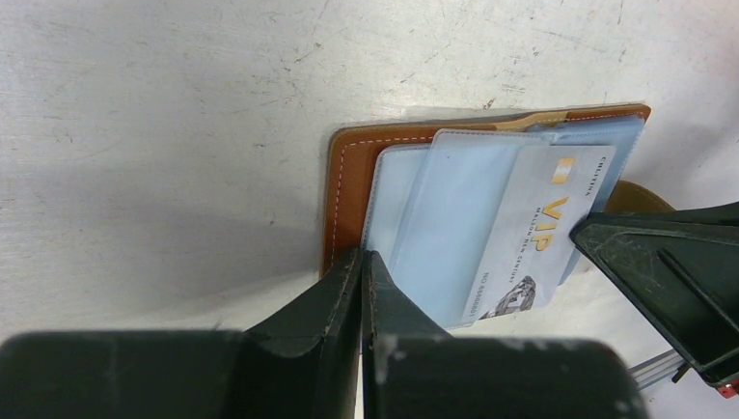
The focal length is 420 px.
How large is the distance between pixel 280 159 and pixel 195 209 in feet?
0.09

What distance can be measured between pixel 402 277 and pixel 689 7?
16.0cm

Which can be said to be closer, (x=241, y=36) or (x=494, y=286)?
(x=241, y=36)

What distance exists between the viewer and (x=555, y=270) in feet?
0.67

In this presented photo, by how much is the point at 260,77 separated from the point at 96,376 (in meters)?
0.09

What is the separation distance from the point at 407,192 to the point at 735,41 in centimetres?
18.9

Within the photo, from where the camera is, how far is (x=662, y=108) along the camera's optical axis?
200 millimetres

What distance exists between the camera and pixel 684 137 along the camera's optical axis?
8.95 inches

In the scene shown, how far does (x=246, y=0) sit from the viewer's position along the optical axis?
9.2cm

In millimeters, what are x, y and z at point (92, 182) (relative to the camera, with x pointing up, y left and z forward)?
(6, 65, 98)

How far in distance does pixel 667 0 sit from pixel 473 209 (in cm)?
11.0

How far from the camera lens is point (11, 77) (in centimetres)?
8.1

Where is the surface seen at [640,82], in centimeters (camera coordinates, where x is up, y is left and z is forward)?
(5.5, -11.8, 17.9)

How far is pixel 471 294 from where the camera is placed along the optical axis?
186 millimetres

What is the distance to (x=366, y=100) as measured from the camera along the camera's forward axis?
120 millimetres

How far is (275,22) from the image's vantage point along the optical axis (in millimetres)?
97

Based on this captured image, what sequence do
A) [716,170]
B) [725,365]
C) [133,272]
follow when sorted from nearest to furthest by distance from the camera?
[133,272], [725,365], [716,170]

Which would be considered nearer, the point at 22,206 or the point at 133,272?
the point at 22,206

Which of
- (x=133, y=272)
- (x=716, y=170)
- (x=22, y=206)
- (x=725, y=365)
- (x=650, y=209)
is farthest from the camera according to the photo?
(x=716, y=170)

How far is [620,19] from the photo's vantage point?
151mm

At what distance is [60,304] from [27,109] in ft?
0.18

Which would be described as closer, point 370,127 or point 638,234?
point 370,127

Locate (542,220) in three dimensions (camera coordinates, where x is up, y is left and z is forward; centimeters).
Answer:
(-0.5, -7.5, 18.0)
